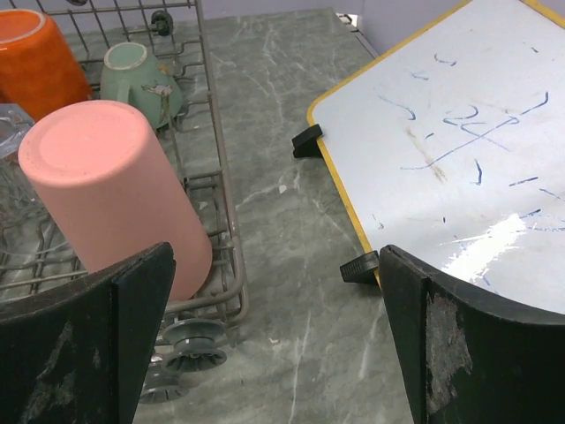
Q: Which way would a fan aimed from the pale green cup located at (138, 81) at the orange mug located at (41, 75) push the air, right or left as seen by the camera?
A: Left
Q: Of the two upright gridlines in a rule-of-thirds overlay, which one, left or right, is more distant from the pale green cup located at (138, 81)?
A: Right
Q: Swiping the orange mug located at (41, 75) away from the gripper: left or right, from the camera's view?
A: Left
